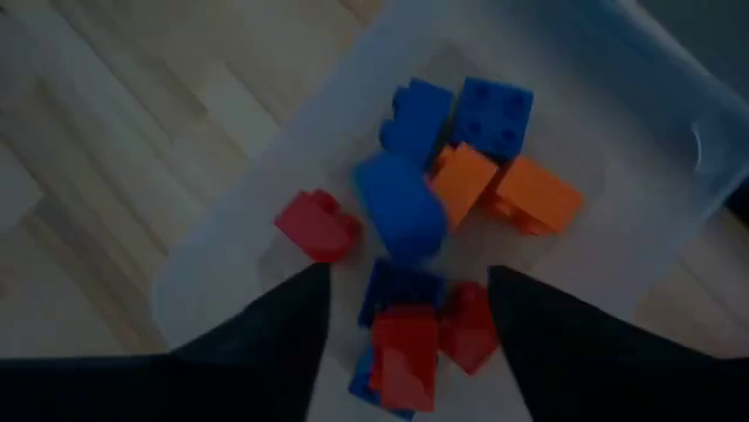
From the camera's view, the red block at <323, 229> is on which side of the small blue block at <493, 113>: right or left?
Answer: left
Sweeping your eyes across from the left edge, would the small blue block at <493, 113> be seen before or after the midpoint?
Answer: after
